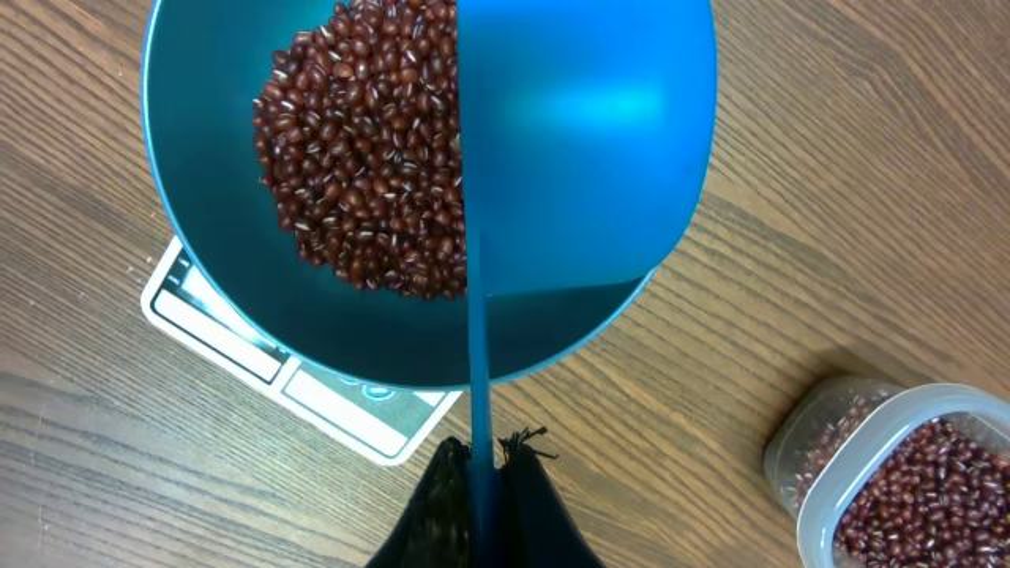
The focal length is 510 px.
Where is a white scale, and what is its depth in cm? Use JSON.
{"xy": [376, 418], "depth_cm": 25.9}
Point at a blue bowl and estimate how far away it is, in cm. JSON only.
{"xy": [387, 340], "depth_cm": 19.4}
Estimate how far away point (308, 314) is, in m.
0.18
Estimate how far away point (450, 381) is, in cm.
17.1
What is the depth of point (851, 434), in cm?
23.0
